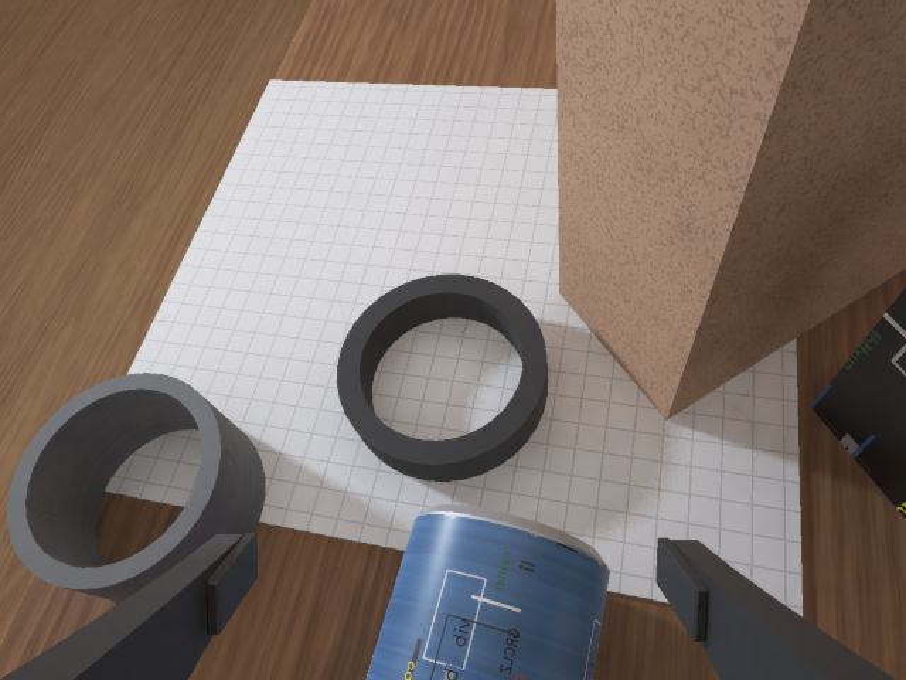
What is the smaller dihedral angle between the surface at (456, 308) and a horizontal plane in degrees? about 90°
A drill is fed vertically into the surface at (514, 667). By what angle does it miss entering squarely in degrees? about 21°
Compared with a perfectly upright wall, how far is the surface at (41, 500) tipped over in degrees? about 0°
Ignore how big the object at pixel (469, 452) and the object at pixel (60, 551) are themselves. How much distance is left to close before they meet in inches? about 1.9 inches
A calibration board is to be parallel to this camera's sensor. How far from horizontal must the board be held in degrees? about 30°
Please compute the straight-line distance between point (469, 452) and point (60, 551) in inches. about 6.9 inches
